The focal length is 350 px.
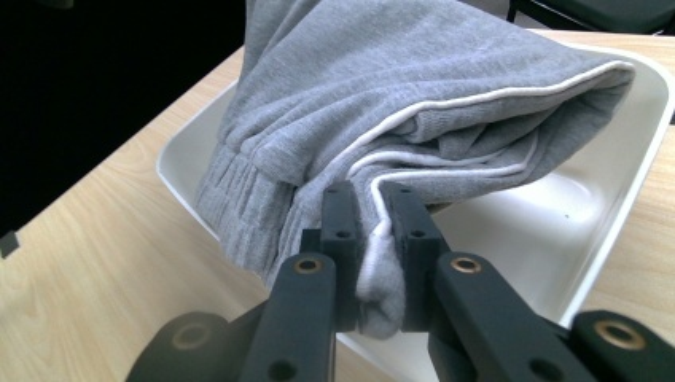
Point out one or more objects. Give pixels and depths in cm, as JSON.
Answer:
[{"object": "grey sweatpants", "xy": [398, 102], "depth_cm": 13.2}]

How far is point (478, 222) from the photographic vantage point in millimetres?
248

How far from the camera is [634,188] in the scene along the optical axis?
0.434 feet

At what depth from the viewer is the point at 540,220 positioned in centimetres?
23.5

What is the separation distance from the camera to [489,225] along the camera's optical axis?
0.24m

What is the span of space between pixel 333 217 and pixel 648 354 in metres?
0.06

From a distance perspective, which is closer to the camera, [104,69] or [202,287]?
[202,287]

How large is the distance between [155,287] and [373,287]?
0.947ft

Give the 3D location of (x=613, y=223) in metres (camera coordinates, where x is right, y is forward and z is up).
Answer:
(0.104, 0.129, -0.013)

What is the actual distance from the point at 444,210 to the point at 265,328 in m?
0.23

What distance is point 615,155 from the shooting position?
0.692ft

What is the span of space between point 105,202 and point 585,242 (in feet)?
1.58

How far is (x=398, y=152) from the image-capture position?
0.441ft

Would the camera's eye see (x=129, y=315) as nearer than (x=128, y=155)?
Yes

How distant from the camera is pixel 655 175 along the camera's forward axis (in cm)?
22.9

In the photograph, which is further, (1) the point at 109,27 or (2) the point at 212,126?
(1) the point at 109,27

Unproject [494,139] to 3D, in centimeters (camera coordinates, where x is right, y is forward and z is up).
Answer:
(6.8, 14.9, 2.2)

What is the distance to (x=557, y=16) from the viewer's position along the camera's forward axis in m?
0.77
